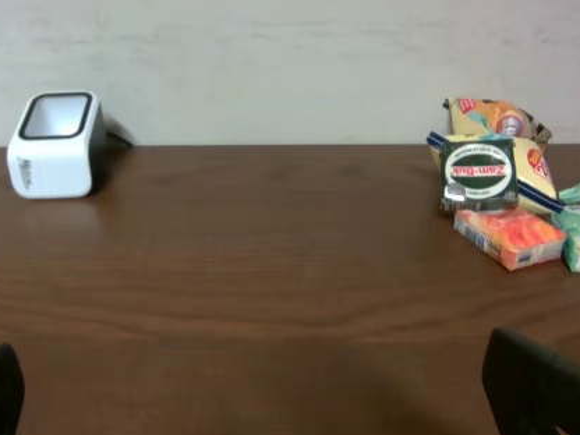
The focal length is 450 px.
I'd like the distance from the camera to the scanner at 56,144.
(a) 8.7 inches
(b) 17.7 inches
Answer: b
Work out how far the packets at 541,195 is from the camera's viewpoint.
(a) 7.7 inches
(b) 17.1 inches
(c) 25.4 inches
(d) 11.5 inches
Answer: b
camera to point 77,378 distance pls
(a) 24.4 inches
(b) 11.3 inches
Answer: b
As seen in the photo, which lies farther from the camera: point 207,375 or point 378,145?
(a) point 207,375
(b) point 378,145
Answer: b
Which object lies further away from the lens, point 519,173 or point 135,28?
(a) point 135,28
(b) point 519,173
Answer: a
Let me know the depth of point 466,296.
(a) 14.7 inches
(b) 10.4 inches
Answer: a
